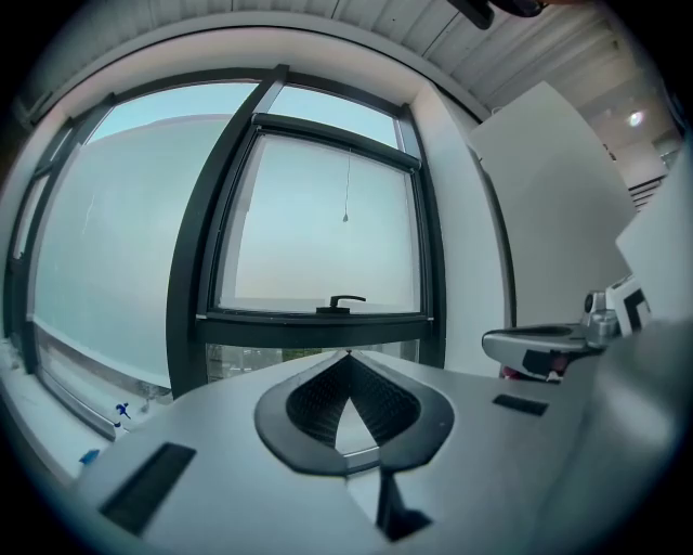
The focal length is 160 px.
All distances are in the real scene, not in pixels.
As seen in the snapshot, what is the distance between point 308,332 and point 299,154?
74.4cm

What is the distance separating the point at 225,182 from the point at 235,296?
1.261 ft

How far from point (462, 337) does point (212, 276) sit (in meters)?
0.887

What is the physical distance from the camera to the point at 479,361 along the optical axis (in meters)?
0.445

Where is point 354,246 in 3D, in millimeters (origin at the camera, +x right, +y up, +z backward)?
(30, 117, -650)

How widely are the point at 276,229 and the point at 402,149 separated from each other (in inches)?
37.41

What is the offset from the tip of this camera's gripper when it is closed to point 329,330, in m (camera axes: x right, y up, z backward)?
(-0.064, -0.121, -0.397)

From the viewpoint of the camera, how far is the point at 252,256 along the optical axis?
51.3 cm

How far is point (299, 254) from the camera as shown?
56.9cm

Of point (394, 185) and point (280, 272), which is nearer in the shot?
point (280, 272)

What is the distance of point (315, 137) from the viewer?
58.0cm

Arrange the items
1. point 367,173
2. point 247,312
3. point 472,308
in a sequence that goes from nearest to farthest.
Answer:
1. point 247,312
2. point 472,308
3. point 367,173

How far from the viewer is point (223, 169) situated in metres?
0.409

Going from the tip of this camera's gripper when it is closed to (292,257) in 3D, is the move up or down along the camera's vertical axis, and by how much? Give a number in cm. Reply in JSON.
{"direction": "up", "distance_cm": 11.8}

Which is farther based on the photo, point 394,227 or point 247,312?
point 394,227

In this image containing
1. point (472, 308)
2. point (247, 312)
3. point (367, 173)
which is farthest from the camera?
point (367, 173)

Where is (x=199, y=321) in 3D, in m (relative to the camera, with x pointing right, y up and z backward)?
(-0.426, -0.132, -0.369)

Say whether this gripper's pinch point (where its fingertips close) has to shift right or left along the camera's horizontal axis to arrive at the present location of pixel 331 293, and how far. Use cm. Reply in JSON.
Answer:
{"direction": "left", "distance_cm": 6.4}

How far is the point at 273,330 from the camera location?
0.447 meters

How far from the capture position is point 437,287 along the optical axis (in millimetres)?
638

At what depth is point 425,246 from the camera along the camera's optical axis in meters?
0.675

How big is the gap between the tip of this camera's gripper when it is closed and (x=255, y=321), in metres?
0.423

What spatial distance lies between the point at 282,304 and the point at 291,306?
34 mm

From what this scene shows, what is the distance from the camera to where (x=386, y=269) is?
687mm

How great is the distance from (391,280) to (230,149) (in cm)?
80.6

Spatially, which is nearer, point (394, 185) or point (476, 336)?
point (476, 336)

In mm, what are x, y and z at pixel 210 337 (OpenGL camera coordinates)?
(-398, -181, -379)
